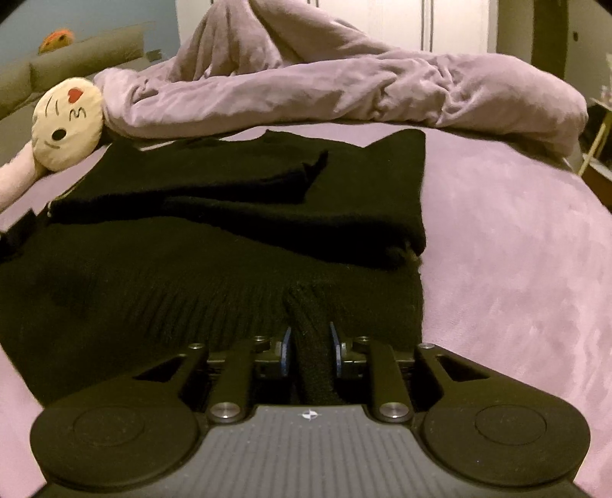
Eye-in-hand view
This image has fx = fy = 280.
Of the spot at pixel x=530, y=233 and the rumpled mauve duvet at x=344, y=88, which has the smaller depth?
the spot at pixel x=530, y=233
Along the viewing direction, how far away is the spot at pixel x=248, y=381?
69 mm
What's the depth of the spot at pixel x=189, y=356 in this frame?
81 mm
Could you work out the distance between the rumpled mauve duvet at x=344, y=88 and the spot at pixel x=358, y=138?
129 mm
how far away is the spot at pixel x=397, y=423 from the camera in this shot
53 mm
